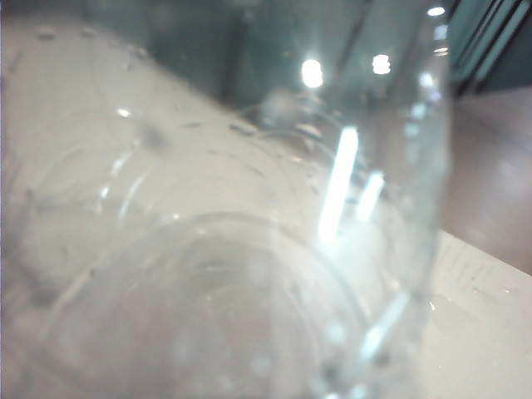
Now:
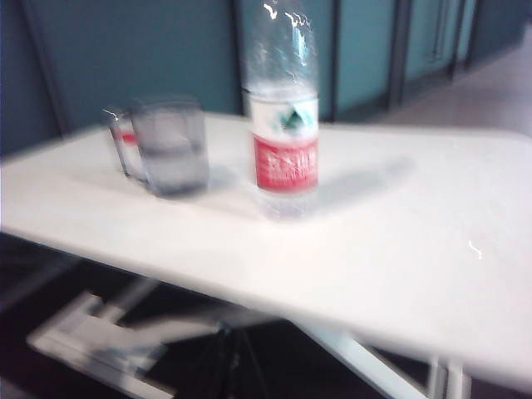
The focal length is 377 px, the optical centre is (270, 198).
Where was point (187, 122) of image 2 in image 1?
out of view
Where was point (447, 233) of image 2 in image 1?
out of view
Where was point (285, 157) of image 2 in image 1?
out of view
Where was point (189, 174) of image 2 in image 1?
out of view
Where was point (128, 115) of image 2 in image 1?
out of view
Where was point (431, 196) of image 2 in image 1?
out of view
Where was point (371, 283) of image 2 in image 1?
out of view
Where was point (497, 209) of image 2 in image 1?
out of view
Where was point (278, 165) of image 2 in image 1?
out of view
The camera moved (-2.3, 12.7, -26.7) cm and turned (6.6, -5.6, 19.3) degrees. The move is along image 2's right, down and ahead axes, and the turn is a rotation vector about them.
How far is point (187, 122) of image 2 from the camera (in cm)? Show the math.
Same point in image 1: out of view, so can't triangulate
Depth by eye ≈ 39.5 cm
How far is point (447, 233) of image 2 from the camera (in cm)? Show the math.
Same point in image 1: out of view, so can't triangulate
Depth by eye ≈ 33.5 cm
